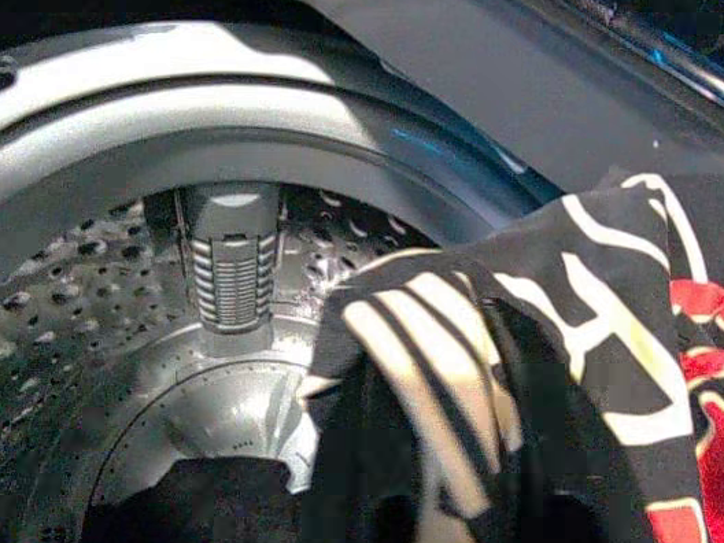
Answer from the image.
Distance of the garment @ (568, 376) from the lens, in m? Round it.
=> 0.08
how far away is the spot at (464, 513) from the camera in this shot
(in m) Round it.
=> 0.07
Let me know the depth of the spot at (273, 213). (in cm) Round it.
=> 44
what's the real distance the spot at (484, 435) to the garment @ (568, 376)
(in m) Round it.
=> 0.02
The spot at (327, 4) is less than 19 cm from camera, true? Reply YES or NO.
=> NO.
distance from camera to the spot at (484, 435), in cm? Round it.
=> 7
